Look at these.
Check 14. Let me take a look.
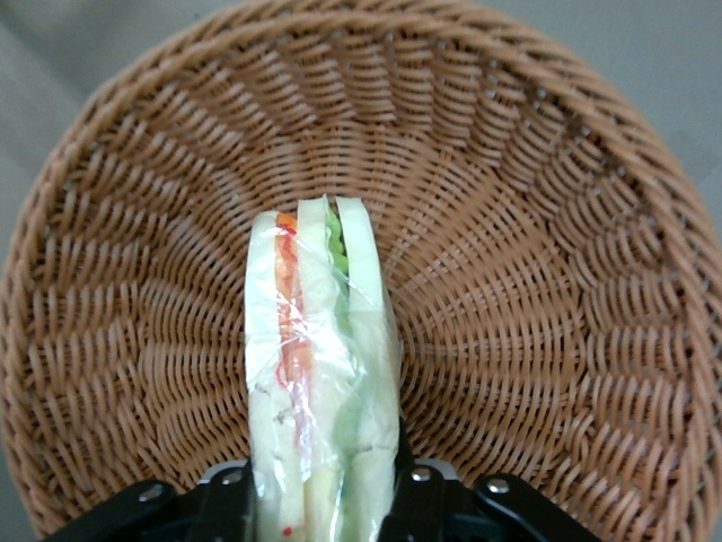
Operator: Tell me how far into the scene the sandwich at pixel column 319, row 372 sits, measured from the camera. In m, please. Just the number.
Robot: 0.128
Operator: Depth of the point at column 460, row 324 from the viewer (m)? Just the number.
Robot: 0.207
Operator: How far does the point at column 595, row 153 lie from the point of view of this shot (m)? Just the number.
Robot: 0.160
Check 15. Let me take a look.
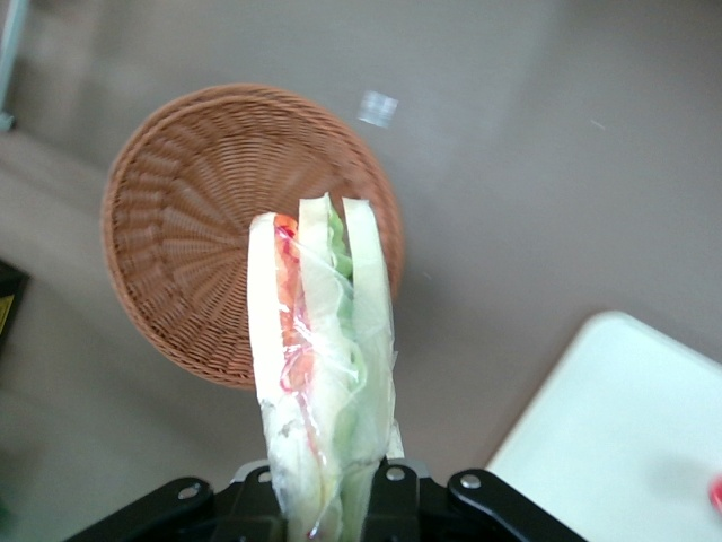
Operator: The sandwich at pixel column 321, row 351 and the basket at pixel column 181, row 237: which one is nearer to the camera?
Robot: sandwich
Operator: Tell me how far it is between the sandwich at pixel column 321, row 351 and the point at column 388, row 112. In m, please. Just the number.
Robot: 0.365
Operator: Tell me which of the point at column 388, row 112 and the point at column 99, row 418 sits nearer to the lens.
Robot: point at column 388, row 112
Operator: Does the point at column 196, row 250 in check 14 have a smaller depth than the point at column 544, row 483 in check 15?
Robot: yes
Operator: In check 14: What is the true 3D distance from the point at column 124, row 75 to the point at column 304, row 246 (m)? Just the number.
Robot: 0.109
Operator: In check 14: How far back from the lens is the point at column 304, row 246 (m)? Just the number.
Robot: 0.146
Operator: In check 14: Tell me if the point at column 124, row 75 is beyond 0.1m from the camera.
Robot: yes
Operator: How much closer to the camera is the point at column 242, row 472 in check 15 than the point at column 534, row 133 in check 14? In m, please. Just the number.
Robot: 0.055
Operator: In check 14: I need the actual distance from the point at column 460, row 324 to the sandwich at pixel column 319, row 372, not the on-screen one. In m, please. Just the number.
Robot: 0.099
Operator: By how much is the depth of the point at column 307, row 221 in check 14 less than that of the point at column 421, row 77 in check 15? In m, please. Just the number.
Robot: 0.276
